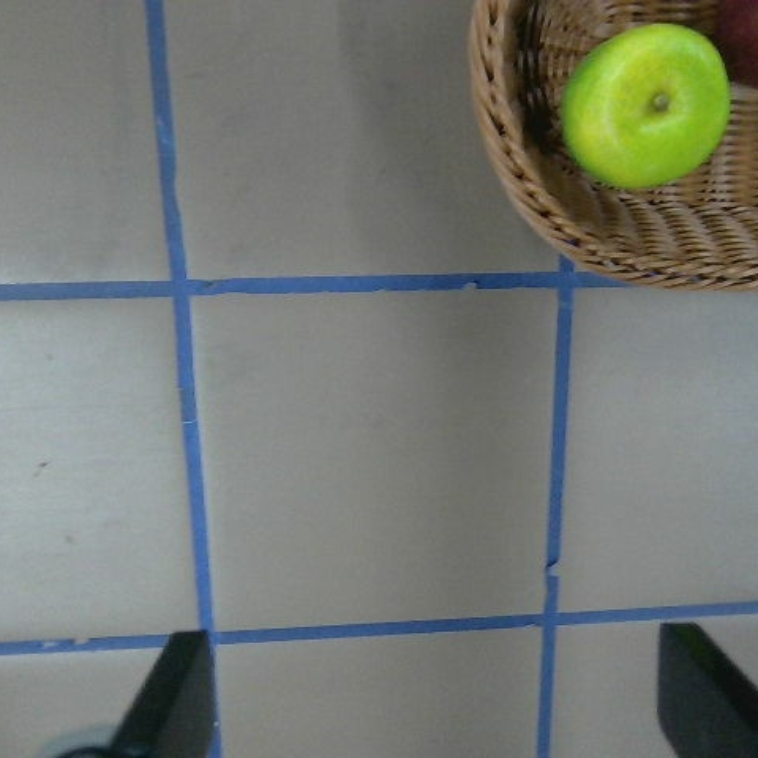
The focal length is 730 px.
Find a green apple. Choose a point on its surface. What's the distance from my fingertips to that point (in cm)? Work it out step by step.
Where the fingertips would meet: pixel (429, 643), depth ≈ 16.0 cm
Green apple: pixel (648, 98), depth ≈ 35.3 cm
Ahead = object depth − fingertip depth = 35.3 − 16.0 = 19.3 cm
Right of the fingertips ≈ 11.9 cm
Down from the fingertips ≈ -19.3 cm
Total distance = √(ahead² + right² + down²) = √(19.3² + 11.9² + (-19.3)²) = 29.8 cm
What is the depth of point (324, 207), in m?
0.431
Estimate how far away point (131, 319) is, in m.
0.439
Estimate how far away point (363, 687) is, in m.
0.517
